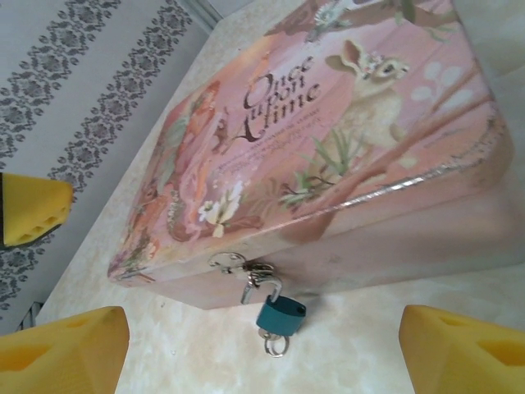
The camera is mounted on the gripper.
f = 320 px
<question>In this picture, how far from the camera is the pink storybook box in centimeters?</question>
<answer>Approximately 12.3 cm.</answer>
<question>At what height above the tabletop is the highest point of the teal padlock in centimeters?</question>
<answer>It reaches 3.6 cm.</answer>
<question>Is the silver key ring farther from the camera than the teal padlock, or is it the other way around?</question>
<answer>The silver key ring is further.</answer>
